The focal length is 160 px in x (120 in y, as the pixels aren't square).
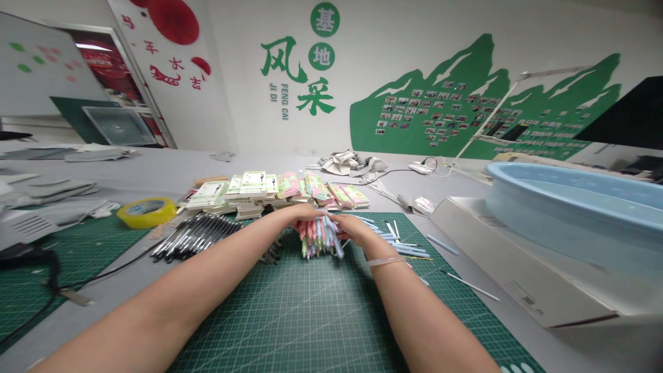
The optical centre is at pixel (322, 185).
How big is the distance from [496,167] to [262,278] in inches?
26.25

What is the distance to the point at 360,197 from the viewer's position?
64.3 cm

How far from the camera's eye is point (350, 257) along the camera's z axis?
0.394 meters

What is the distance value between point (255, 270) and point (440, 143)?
4.293 m

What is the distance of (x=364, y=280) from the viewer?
0.341m

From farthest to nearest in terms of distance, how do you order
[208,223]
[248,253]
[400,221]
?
[400,221] → [208,223] → [248,253]

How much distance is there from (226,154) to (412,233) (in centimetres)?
117.9

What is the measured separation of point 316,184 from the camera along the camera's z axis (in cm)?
63.1

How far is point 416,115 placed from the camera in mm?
2901

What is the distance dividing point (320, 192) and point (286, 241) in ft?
0.789

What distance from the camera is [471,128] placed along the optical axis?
10.648 ft

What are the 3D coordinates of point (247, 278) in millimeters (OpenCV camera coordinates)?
(-154, 253, 329)

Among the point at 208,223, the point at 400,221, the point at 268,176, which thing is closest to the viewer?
the point at 208,223

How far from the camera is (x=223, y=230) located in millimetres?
431

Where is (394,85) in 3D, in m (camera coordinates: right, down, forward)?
(1.087, -1.995, 2.418)

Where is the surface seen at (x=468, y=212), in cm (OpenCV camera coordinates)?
(40.5, 9.8, 44.4)

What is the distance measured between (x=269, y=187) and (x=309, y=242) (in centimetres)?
28.0

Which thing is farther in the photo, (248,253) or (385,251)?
(385,251)

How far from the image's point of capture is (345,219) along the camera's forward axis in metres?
0.365

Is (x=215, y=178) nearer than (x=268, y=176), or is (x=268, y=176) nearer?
(x=268, y=176)

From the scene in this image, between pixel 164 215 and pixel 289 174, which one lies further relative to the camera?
pixel 289 174

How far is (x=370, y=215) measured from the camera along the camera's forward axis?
0.562m

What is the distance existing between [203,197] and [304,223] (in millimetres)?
372
